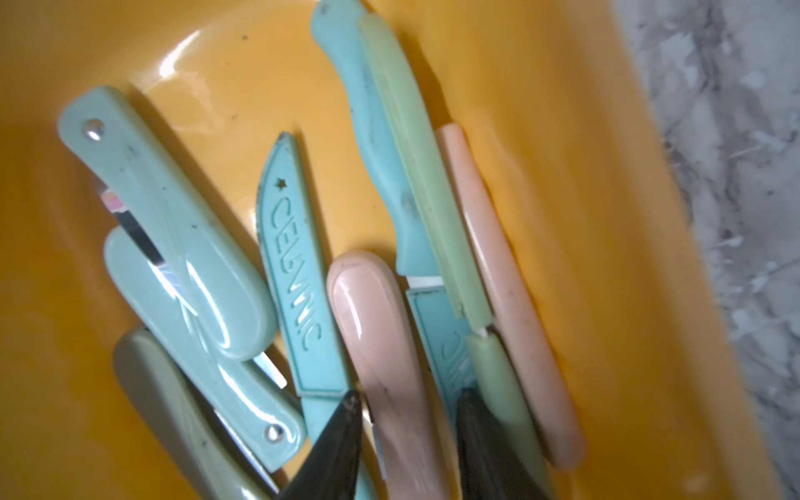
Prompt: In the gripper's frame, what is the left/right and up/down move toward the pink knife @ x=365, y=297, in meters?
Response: You'd move 0.012 meters to the left and 0.036 meters up.

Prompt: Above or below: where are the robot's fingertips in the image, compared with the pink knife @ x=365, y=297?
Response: The robot's fingertips appear below the pink knife @ x=365, y=297 in the image.

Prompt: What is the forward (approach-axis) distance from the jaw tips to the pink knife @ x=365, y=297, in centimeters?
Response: Roughly 0.9 centimeters.

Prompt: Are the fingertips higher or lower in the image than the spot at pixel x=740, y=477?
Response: The fingertips are higher in the image.

